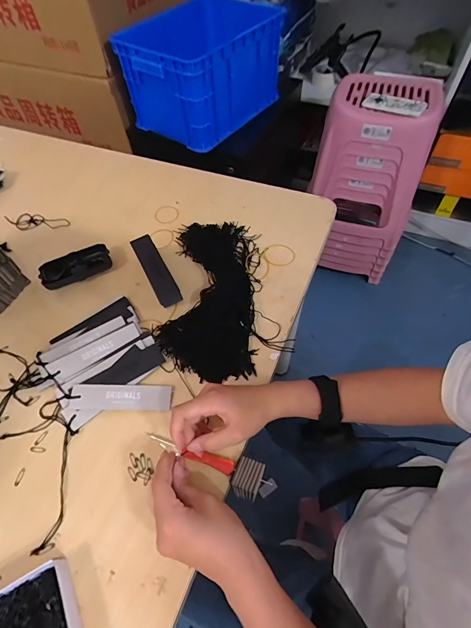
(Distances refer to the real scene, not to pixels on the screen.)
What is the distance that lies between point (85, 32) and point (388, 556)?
1.28m

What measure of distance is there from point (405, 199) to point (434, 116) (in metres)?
0.26

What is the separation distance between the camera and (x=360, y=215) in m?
1.48

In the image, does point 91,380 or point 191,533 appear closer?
point 191,533

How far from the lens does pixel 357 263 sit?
1.30m

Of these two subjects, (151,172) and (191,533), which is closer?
(191,533)

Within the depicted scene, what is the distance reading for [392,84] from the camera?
999 mm

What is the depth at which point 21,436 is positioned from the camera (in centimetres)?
41.9

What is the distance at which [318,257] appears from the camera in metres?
0.56

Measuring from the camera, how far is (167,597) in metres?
0.33

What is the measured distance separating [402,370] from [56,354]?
457mm

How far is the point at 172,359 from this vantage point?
461 millimetres

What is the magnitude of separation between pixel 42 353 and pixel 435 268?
4.713ft

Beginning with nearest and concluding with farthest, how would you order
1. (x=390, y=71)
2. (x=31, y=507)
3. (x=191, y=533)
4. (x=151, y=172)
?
1. (x=191, y=533)
2. (x=31, y=507)
3. (x=151, y=172)
4. (x=390, y=71)

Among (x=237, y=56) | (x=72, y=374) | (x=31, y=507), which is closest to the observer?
(x=31, y=507)

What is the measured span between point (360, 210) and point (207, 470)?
1348mm

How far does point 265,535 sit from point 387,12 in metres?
1.58

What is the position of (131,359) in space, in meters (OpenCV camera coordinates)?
(-0.141, 0.062, 0.458)

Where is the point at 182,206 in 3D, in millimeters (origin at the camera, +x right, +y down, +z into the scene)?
(-101, -205, 636)

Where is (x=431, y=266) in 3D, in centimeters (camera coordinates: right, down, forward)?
(80.5, -19.4, 137.9)

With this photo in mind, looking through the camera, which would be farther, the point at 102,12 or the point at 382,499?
the point at 102,12

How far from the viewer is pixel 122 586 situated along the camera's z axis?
33.4cm

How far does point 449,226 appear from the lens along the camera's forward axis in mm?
1394
